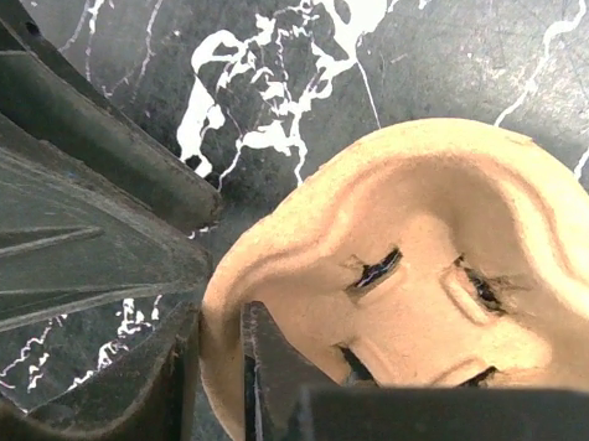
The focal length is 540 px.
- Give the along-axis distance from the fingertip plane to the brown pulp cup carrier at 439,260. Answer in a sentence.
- Looking down the gripper's axis, the fingertips are behind the brown pulp cup carrier at 439,260 by 0.019 m.
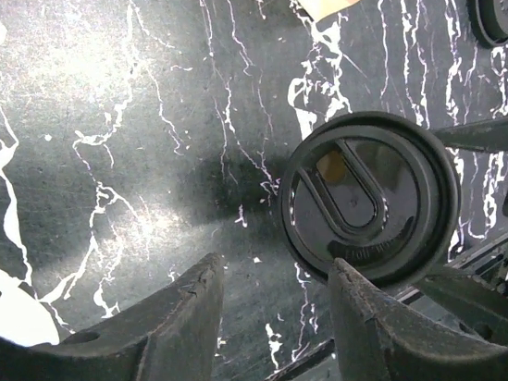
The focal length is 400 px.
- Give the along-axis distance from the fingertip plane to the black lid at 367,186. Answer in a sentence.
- Looking down the gripper's axis, the fingertips are behind the black lid at 367,186 by 0.040 m.
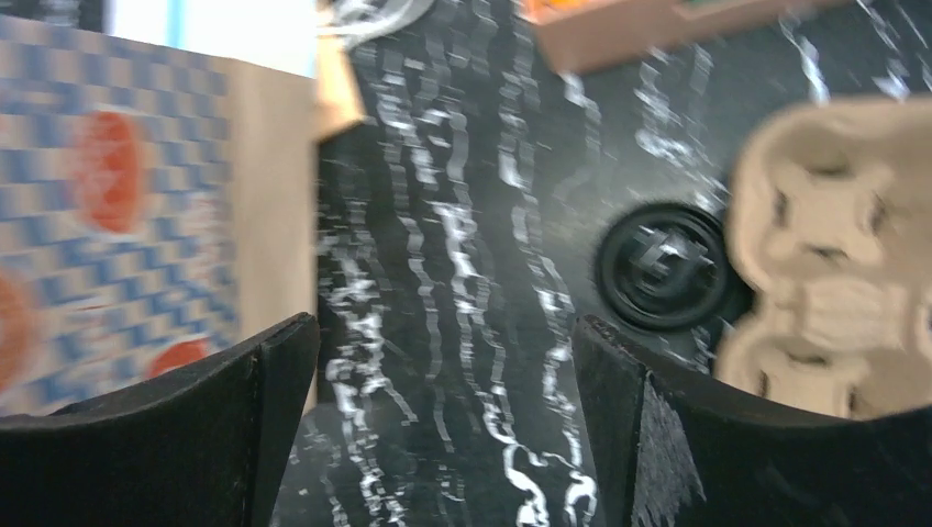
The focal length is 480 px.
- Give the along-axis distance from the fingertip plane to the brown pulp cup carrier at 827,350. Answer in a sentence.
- Looking down the gripper's axis, the fingertips are behind the brown pulp cup carrier at 827,350 by 0.040 m.
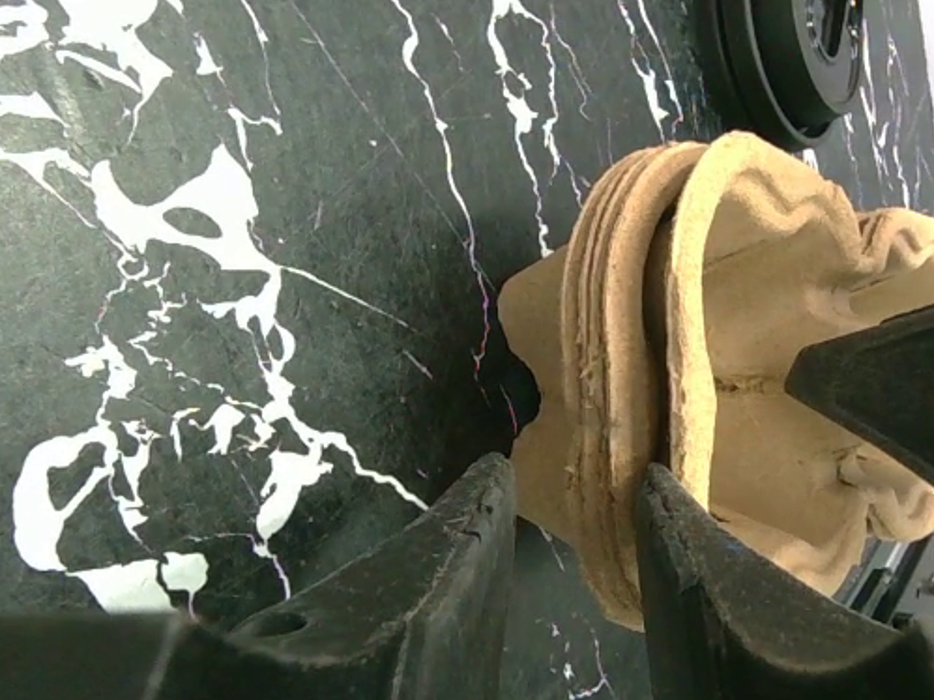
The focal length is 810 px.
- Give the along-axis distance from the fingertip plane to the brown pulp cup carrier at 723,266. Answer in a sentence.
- Looking down the gripper's axis, the fingertips are behind the brown pulp cup carrier at 723,266 by 0.067 m.
